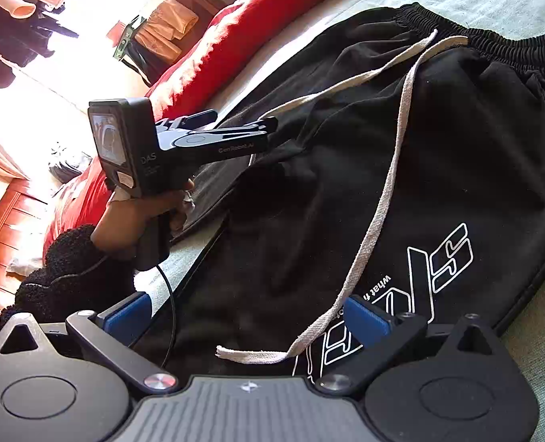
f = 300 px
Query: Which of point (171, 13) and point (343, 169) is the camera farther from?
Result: Point (171, 13).
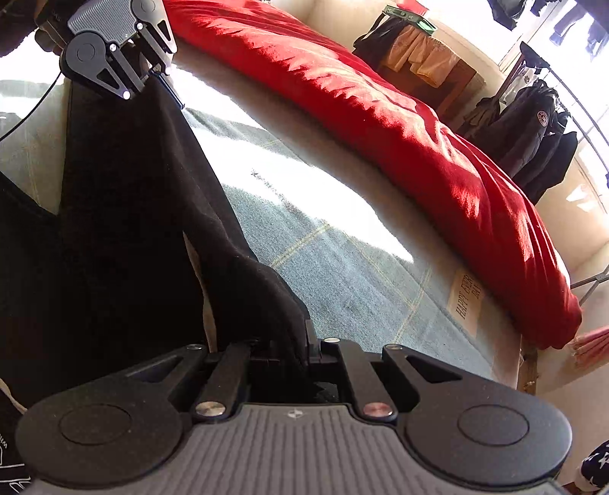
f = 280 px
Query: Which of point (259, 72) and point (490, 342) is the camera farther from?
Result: Point (259, 72).
